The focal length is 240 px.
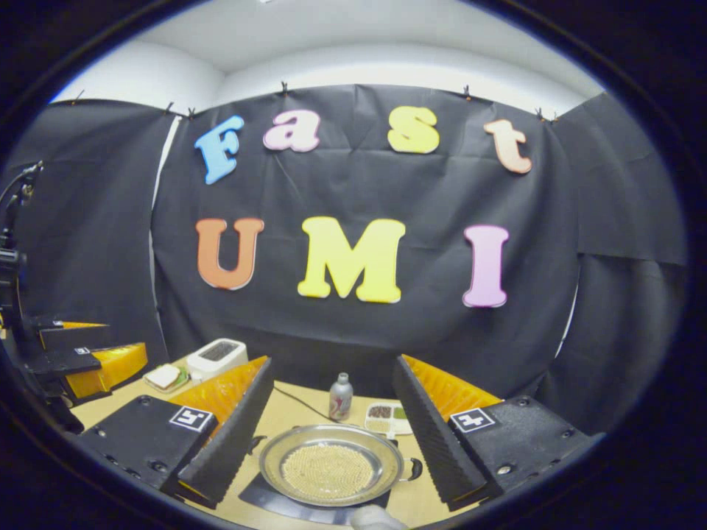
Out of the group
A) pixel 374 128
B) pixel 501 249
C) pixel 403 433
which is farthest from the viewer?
pixel 374 128

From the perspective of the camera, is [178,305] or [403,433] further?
[178,305]

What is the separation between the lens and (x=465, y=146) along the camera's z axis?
0.745m

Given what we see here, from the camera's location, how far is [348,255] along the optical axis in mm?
785

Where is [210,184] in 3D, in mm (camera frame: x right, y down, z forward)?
(-623, -414, 860)

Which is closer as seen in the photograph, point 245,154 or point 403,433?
point 403,433

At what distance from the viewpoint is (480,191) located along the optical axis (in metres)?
0.728

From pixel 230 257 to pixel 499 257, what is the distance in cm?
97.4

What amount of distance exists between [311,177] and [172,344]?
1.113m

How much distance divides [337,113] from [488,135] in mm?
642

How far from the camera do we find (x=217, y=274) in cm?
83.1

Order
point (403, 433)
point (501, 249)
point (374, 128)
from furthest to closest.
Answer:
1. point (374, 128)
2. point (501, 249)
3. point (403, 433)

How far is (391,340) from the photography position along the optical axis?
75.7 cm

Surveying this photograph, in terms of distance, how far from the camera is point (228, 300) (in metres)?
0.827

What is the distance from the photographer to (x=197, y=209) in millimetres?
860

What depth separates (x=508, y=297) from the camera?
69.3 cm

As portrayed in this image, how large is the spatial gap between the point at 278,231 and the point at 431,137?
72.2cm

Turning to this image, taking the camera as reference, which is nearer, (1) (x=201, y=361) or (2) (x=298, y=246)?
(1) (x=201, y=361)

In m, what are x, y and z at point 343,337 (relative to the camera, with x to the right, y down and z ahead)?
(-0.031, 0.280, 0.777)

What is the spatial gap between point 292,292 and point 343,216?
1.133 feet

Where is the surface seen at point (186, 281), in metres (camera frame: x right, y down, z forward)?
(-0.723, 0.078, 0.853)

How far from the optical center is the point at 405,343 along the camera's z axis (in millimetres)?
750

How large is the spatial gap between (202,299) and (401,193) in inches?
35.82
